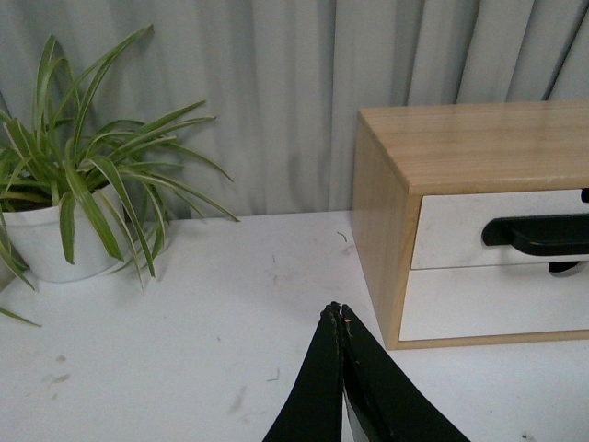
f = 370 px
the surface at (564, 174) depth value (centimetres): 30.6
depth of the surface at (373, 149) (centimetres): 42.9
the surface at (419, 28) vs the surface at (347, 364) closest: surface at (347, 364)
